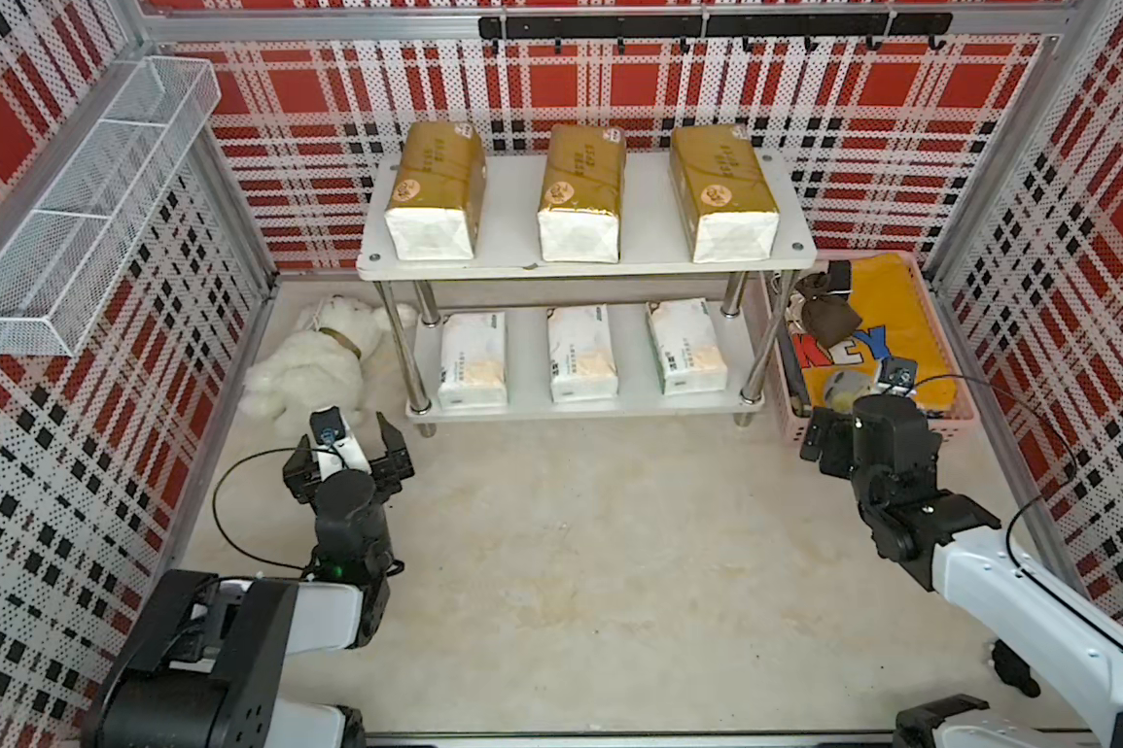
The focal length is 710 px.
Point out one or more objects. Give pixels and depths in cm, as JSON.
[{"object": "brown plush toy in basket", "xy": [828, 318], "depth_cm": 104.4}, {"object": "white wire mesh basket", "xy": [62, 256], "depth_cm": 72.9}]
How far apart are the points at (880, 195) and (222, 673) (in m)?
1.12
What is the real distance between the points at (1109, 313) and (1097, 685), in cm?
61.1
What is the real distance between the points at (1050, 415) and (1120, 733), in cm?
69.2
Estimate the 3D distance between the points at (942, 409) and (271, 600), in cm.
89.1
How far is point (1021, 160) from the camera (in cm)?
105.8
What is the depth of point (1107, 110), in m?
0.89
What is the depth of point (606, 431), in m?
1.04
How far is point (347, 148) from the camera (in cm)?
109.6
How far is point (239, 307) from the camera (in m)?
1.22
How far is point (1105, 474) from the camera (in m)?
0.90
